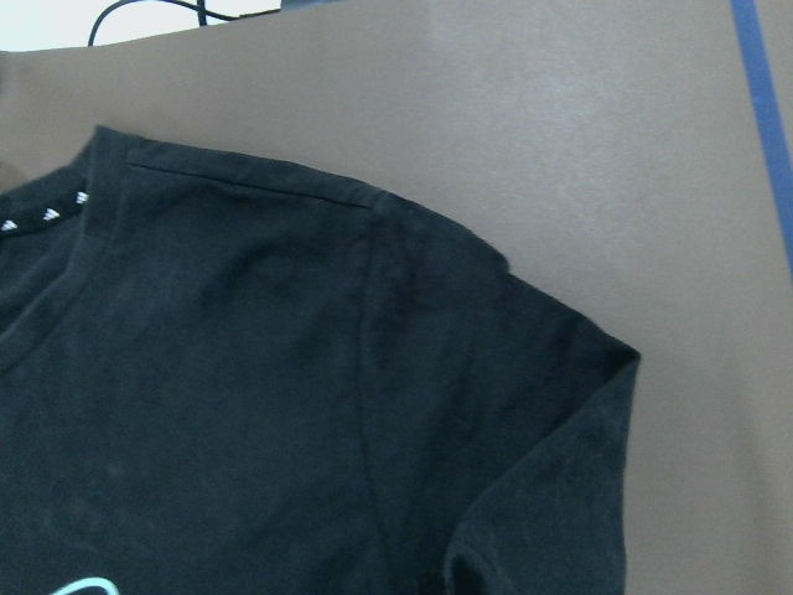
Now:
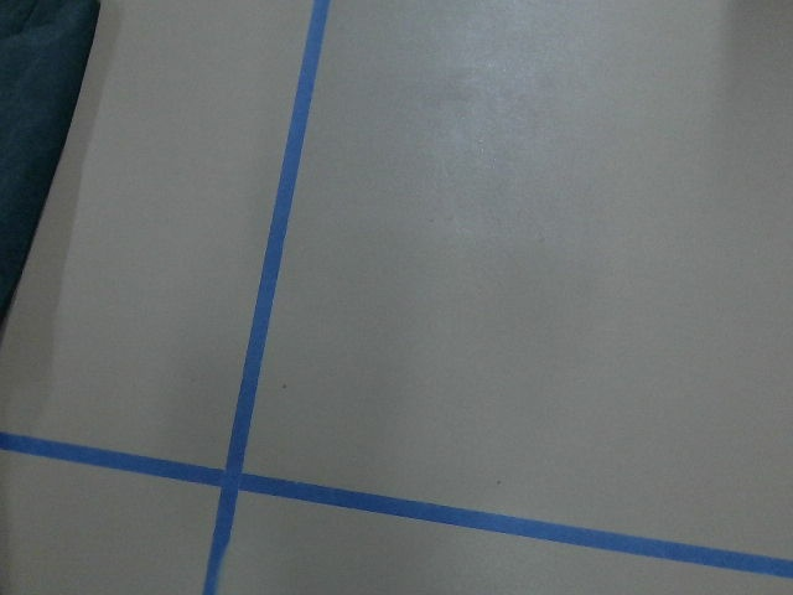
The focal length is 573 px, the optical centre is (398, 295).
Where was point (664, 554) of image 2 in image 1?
out of view
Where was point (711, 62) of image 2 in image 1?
out of view
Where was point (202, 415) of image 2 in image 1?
out of view
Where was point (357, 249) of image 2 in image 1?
out of view
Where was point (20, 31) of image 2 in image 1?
[349, 300]
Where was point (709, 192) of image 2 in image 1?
out of view
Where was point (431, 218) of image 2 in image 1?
out of view
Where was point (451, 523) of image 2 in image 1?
out of view
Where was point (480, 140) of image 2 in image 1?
out of view
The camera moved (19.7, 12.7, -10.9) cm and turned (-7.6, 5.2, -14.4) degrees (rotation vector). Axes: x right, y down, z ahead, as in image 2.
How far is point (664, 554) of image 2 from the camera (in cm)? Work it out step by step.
Same point in image 1: out of view, so can't triangulate
Depth by eye ≈ 32.2 cm
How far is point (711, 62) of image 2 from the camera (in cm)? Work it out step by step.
Same point in image 1: out of view, so can't triangulate
Depth by eye ≈ 34.8 cm
